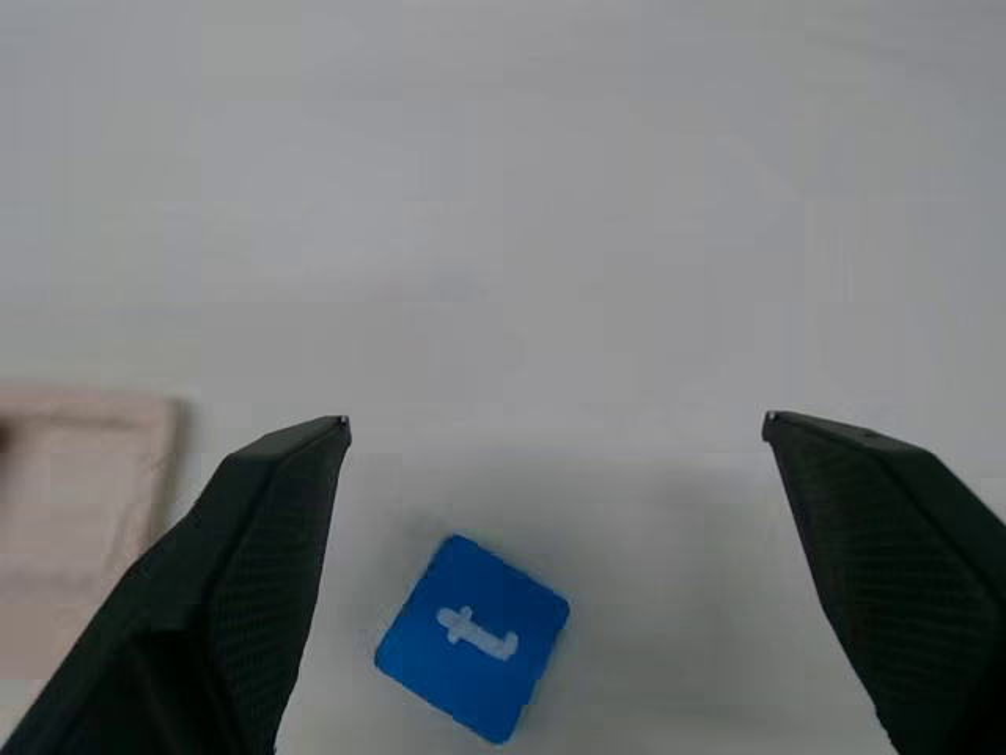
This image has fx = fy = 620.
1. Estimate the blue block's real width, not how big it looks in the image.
30 millimetres.
